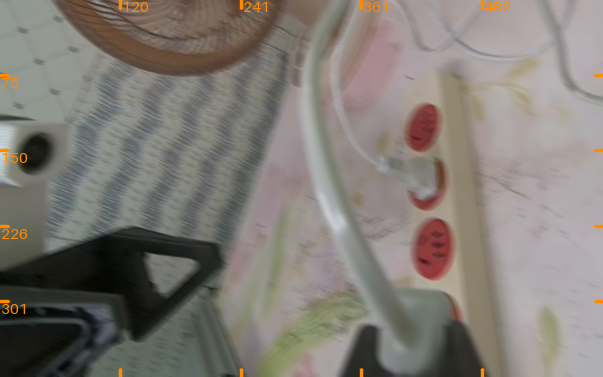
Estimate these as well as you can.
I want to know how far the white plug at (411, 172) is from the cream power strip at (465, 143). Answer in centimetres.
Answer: 6.1 cm
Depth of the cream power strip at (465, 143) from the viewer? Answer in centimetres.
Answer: 30.5 cm
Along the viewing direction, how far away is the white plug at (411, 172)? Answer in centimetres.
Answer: 27.9 cm
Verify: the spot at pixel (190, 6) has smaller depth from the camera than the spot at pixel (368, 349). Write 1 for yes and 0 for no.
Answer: 0
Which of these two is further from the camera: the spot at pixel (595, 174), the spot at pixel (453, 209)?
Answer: the spot at pixel (453, 209)
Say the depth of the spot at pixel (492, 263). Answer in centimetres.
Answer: 27.0 cm
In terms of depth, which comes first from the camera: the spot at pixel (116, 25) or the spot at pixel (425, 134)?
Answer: the spot at pixel (425, 134)
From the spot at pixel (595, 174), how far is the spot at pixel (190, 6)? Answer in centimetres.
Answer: 43.3 cm
